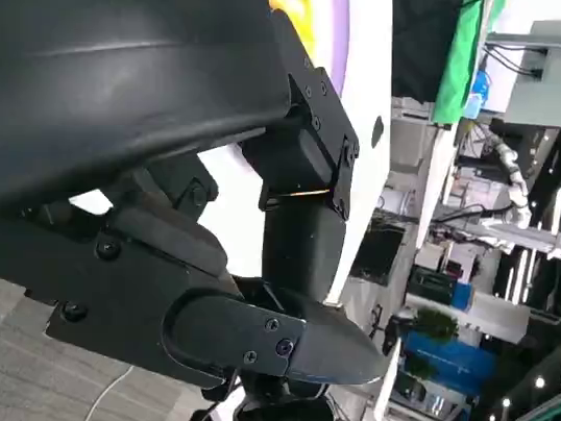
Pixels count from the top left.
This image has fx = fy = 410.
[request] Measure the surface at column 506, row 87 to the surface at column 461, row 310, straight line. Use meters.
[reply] 3.54
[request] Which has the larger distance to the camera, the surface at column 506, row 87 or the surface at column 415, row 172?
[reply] surface at column 506, row 87
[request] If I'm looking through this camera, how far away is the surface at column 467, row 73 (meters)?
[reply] 0.91
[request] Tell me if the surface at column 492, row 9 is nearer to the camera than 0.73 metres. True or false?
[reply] False.
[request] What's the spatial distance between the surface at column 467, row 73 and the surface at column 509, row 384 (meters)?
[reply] 4.61
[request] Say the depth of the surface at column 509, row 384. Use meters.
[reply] 4.34
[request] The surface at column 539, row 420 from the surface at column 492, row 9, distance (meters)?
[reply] 4.16
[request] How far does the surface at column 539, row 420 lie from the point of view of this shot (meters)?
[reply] 3.70
